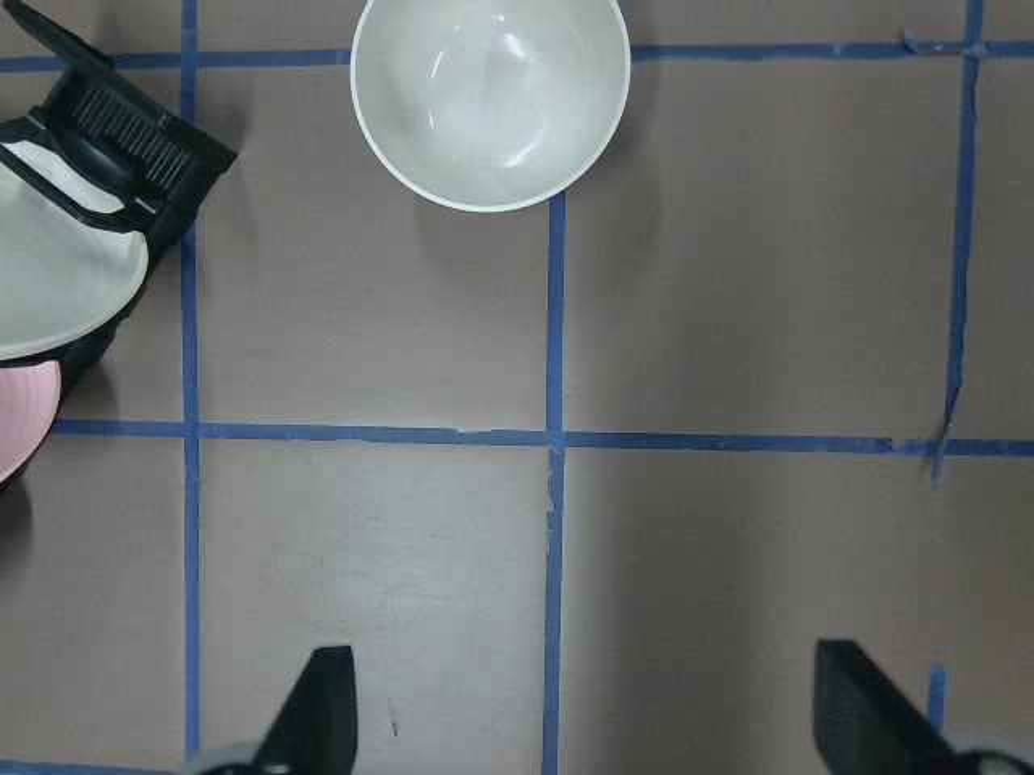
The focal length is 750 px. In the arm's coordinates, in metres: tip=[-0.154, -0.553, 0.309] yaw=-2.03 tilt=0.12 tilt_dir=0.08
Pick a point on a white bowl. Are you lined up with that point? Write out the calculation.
White bowl: at (490, 100)
Going straight down, the gripper lands at: (577, 477)
Offset right in the image ~ -0.050 m
Offset up in the image ~ 0.232 m
Image right, in the arm's axes = (cos(yaw), sin(yaw)) = (cos(-2.03), sin(-2.03)) = (-0.443, -0.896)
Image up, in the arm's axes = (-sin(yaw), cos(yaw)) = (0.896, -0.443)
Move = offset right * image right + offset up * image up = -0.050 * (-0.443, -0.896) + 0.232 * (0.896, -0.443) = (0.230, -0.058) m
Goal = tip + move = (-0.154, -0.553) + (0.230, -0.058) = (0.076, -0.611) m
Distance to move = sqrt(0.230**2 + (-0.058)**2) = 0.237 m
Lined up (within 0.02 m)? 0.237 >= 0.02, so no
